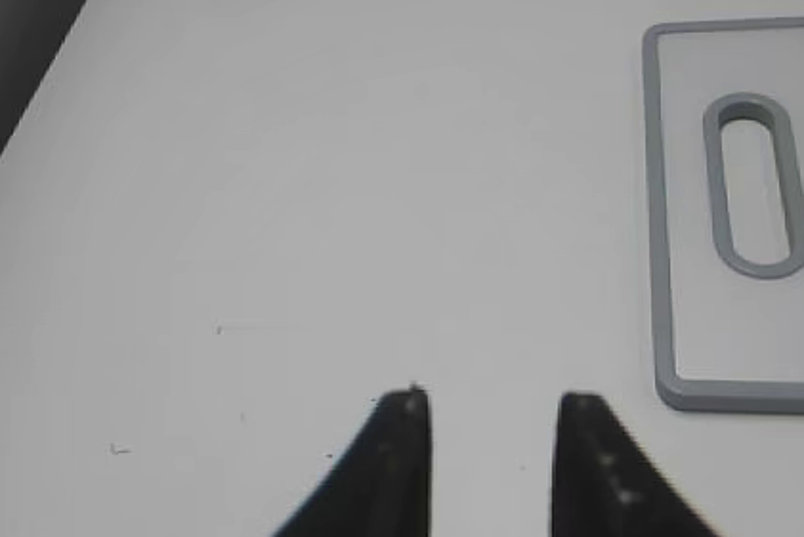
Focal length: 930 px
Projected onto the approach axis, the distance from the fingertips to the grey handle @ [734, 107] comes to 36 centimeters.
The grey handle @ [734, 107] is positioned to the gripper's right.
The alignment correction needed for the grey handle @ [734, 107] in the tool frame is 12 centimeters to the right and 4 centimeters down.
